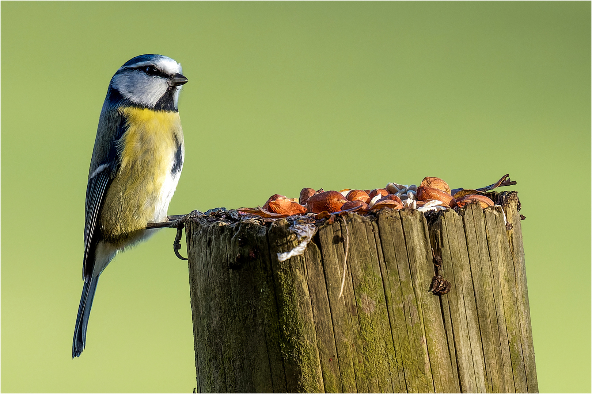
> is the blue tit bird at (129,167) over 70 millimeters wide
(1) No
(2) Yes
1
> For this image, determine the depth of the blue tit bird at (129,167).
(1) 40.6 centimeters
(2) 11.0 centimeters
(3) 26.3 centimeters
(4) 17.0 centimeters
3
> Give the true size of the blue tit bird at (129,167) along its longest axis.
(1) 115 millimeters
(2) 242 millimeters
1
